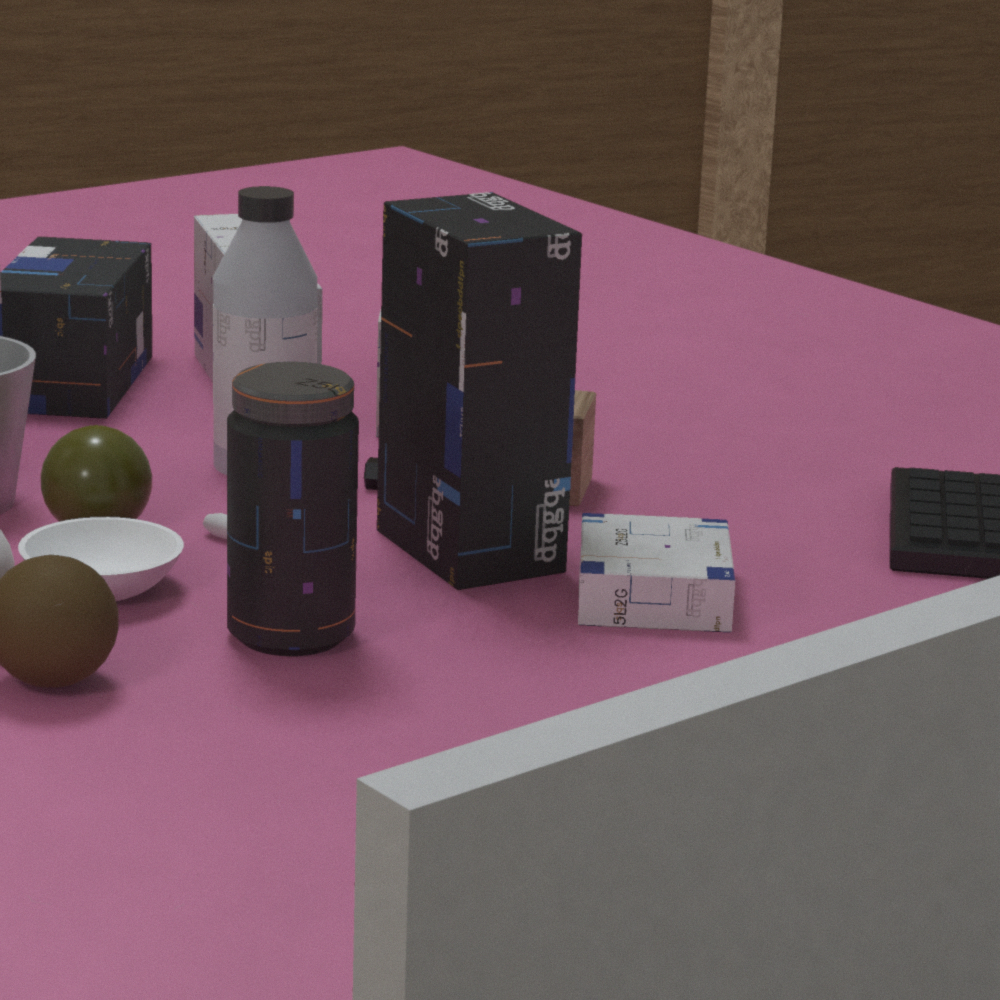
the ball at (55, 621) camera depth (m) ... 1.12
depth to the box at (656, 573) (m) ... 1.23
camera proximity point (153, 898) vs point (63, 450) ... point (153, 898)
estimated 3D distance, point (422, 281) to the box at (656, 573) (m) ... 0.18
depth reading for point (767, 153) (m) ... 4.22
depth to point (422, 281) (m) ... 1.27
camera-to-point (410, 284) distance (m) ... 1.28
